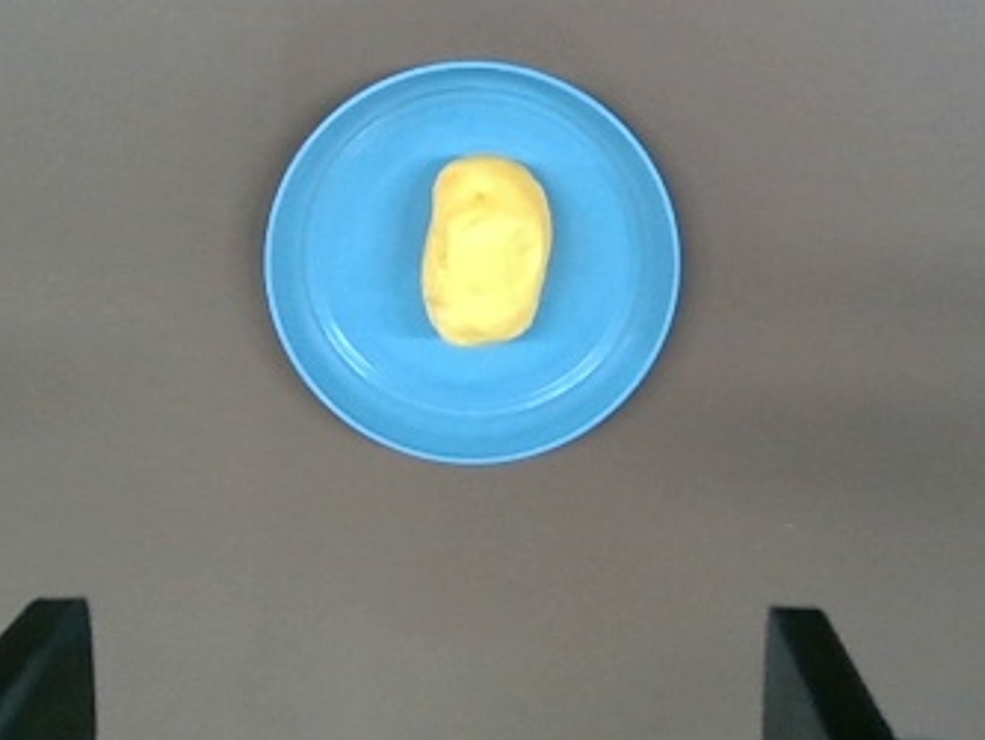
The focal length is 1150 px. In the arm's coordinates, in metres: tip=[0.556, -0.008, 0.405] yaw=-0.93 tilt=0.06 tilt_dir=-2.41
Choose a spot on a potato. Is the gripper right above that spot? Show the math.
Potato: at (492, 232)
Going straight down, the gripper lands at: (480, 208)
Error right in the image: about 0.006 m
Error up in the image: about -0.011 m
Image right, in the arm's axes = (cos(yaw), sin(yaw)) = (cos(-0.93), sin(-0.93)) = (0.598, -0.802)
Image up, in the arm's axes = (-sin(yaw), cos(yaw)) = (0.802, 0.598)
Move = error right * image right + error up * image up = 0.006 * (0.598, -0.802) + (-0.011) * (0.802, 0.598) = (-0.005, -0.011) m
New position = tip + move = (0.556, -0.008) + (-0.005, -0.011) = (0.551, -0.019) m
Distance to move = sqrt((-0.005)^2 + (-0.011)^2) = 0.012 m
Lined up (within 0.02 m)? 0.012 < 0.02, so yes
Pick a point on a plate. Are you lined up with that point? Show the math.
Plate: at (347, 226)
Going straight down, the gripper lands at: (480, 208)
Error right in the image: about -0.065 m
Error up in the image: about -0.015 m
Image right, in the arm's axes = (cos(yaw), sin(yaw)) = (cos(-0.93), sin(-0.93)) = (0.598, -0.802)
Image up, in the arm's axes = (-sin(yaw), cos(yaw)) = (0.802, 0.598)
Move = error right * image right + error up * image up = -0.065 * (0.598, -0.802) + (-0.015) * (0.802, 0.598) = (-0.051, 0.043) m
New position = tip + move = (0.556, -0.008) + (-0.051, 0.043) = (0.505, 0.035) m
Distance to move = sqrt((-0.051)^2 + 0.043^2) = 0.067 m
Lined up (within 0.02 m)? 0.067 >= 0.02, so no
